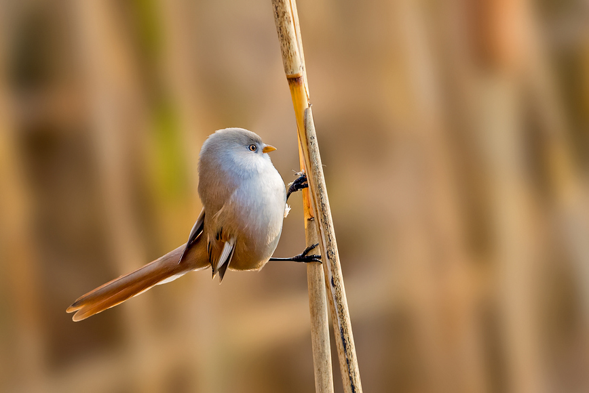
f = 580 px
Q: How far is the small bird at pixel (219, 221) from where the picture was taken? A rough figure will do.
A: The camera is 11 in from the small bird at pixel (219, 221).
